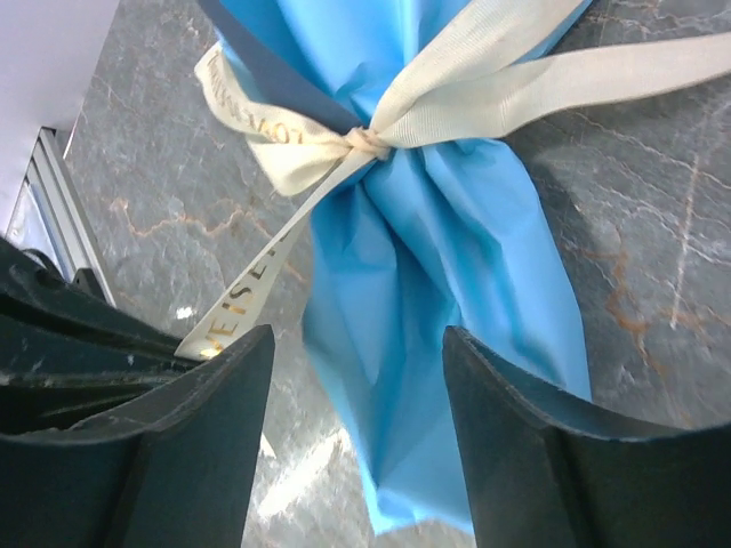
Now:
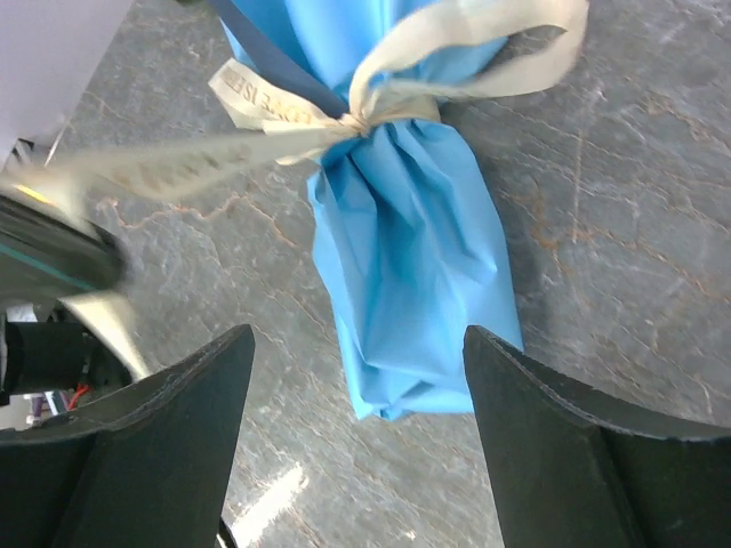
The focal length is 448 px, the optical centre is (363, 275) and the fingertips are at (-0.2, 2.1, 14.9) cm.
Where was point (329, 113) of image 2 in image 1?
[331, 126]
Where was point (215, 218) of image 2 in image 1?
[219, 235]
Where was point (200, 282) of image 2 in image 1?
[207, 306]
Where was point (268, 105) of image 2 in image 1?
[252, 122]
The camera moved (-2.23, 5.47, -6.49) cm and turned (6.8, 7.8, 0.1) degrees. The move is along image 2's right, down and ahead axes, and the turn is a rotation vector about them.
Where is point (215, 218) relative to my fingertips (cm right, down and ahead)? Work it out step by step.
Same point in image 1: (219, 235)
Lens distortion: small
With the camera's turn undone = (219, 235) rotated by (-6.8, -7.8, -0.1) degrees = (149, 288)
Shift in y = 288 - 218 = 70 px
Pixels from centre = 288 - 275 = 13 px
Depth = (focal length * move down - pixels from centre * move ahead) / shift = (448 * 5.47 - 13 * (-6.49)) / 70 = (2450.56 - (-84.37)) / 70 = 2534.93 / 70 = 36.2 cm
Right of the camera = (x - centre x) * depth / focal length = (215 - 363) * 36.2 / 448 = -12.0 cm
Down from the camera = (y - centre y) * depth / focal length = (218 - 275) * 36.2 / 448 = -4.6 cm
From the fingertips = (right, down, depth) - fingertips = (-12.0, -4.6, 36.2) - (-0.2, 2.1, 14.9) = (-11.8, -6.7, 21.3) cm
Would the fingertips close on that exact spot? no
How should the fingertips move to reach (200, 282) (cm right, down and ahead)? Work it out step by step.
Same point in image 1: (207, 306)
Lens distortion: small
With the camera's turn undone = (207, 306) rotated by (-6.8, -7.8, -0.1) degrees = (132, 364)
Shift in y = 364 - 282 = 82 px
Pixels from centre = 364 - 275 = 89 px
Depth = (focal length * move down - pixels from centre * move ahead) / shift = (448 * 5.47 - 89 * (-6.49)) / 82 = (2450.56 - (-577.61)) / 82 = 3028.17 / 82 = 36.9 cm
Right of the camera = (x - centre x) * depth / focal length = (200 - 363) * 36.9 / 448 = -13.4 cm
Down from the camera = (y - centre y) * depth / focal length = (282 - 275) * 36.9 / 448 = 0.6 cm
From the fingertips = (right, down, depth) - fingertips = (-13.4, 0.6, 36.9) - (-0.2, 2.1, 14.9) = (-13.2, -1.5, 22.0) cm
Would the fingertips close on that exact spot? no
